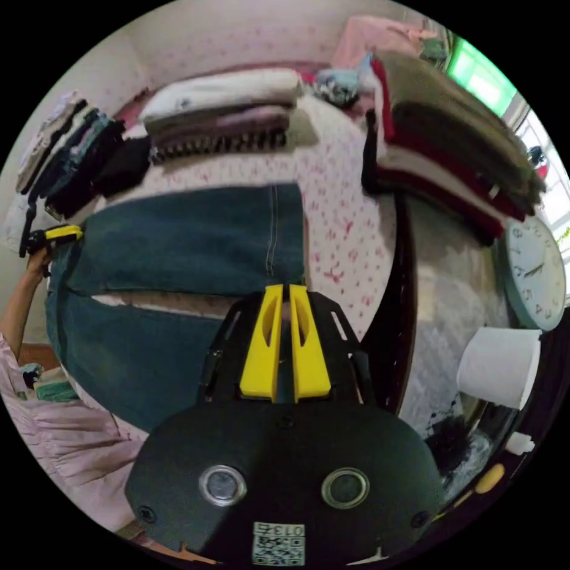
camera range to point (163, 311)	24.0 cm
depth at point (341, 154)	32.9 cm
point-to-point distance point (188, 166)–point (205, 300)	35.0 cm
